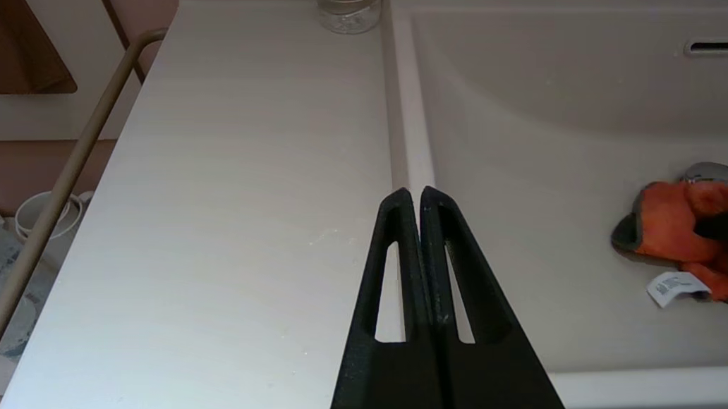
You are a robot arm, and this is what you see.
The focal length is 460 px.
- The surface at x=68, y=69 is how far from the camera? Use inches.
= 23.8
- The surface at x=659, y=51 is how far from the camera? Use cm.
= 42.0
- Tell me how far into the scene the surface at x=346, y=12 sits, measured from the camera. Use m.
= 0.468
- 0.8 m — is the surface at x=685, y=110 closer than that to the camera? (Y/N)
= Y.
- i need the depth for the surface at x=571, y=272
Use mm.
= 361
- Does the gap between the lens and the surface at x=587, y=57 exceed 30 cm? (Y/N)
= Y.
